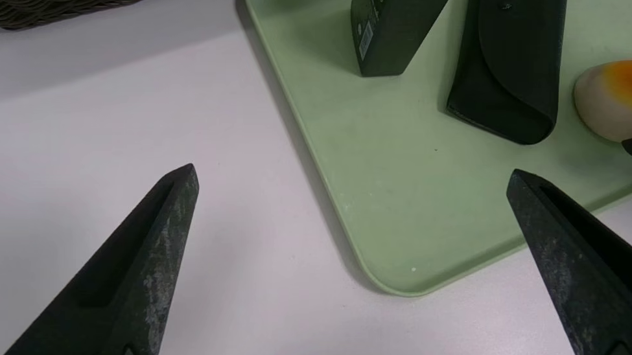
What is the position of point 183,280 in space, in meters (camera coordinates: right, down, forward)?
(-0.083, 0.065, 0.259)

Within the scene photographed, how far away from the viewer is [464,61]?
0.306 metres

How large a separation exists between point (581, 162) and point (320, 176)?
19.9 cm

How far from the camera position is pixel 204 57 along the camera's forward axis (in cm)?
30.7

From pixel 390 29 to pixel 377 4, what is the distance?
0.66 inches

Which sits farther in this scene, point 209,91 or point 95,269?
point 209,91

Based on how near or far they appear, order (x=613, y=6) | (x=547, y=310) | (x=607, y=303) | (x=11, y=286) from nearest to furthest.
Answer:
(x=607, y=303)
(x=11, y=286)
(x=547, y=310)
(x=613, y=6)

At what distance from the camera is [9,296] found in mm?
246

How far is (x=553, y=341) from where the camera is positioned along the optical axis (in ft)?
0.891

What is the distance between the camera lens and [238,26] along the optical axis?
0.318 metres

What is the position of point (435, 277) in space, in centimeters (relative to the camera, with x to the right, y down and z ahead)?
(7.9, 6.7, 27.5)

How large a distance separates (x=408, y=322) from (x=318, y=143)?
13.4cm

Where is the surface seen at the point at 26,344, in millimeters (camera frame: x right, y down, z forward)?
(-46, 27, 66)

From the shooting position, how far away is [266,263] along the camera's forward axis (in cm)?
26.8

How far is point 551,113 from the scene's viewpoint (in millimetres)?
277

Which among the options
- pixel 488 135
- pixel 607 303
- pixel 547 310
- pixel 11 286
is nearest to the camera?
pixel 607 303

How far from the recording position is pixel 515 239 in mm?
288

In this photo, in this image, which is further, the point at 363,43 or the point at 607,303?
the point at 363,43

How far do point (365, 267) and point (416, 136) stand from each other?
10.4 centimetres

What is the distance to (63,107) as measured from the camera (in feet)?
0.932

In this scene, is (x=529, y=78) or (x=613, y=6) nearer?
(x=529, y=78)

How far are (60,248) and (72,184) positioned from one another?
41 millimetres

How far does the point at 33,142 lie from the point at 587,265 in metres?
0.311
